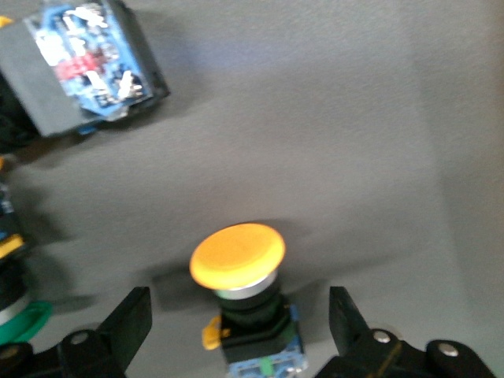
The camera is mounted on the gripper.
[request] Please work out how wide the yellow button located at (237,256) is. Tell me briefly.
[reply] I'd say 40 millimeters.
